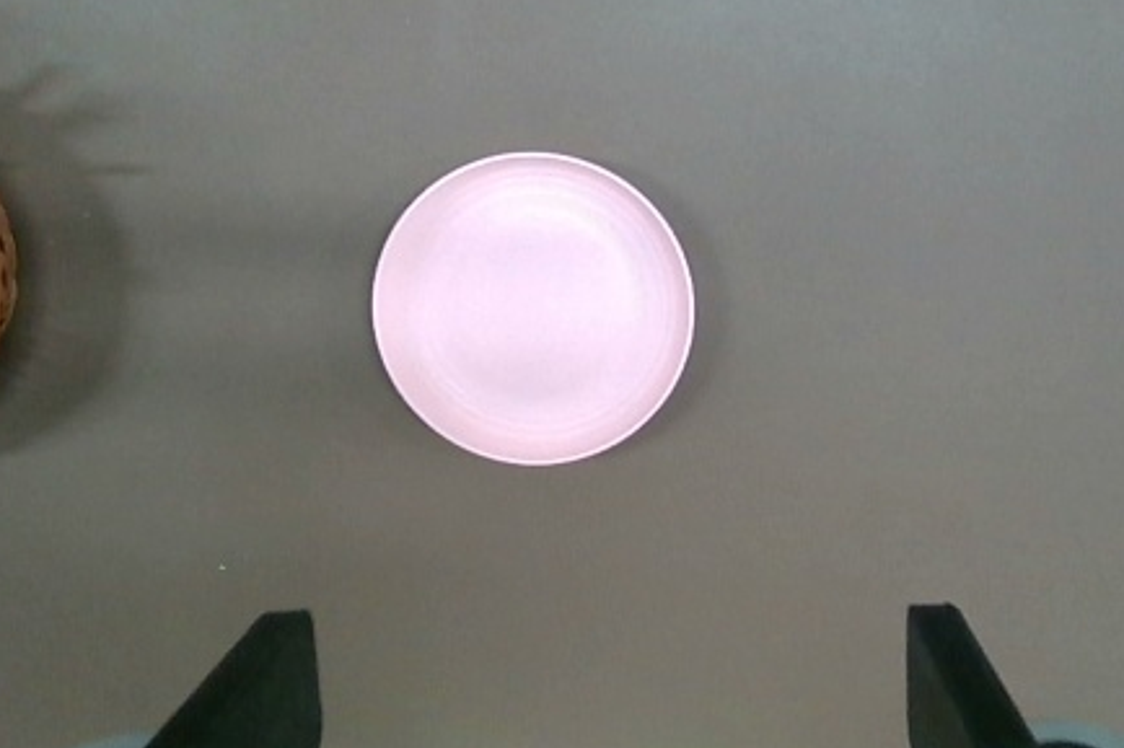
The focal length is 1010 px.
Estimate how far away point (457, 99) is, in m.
0.62
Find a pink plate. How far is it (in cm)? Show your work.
Position in the image: (532, 278)
Endpoints: (374, 309), (692, 309)
Apparent size = 692 − 374 = 318 px
True size ≈ 19.7 cm
Distance from the camera = focal length × true size ÷ apparent size = 1010 × 19.7 ÷ 318 = 62.6 cm
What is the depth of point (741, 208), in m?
0.64
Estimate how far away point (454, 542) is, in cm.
66.8
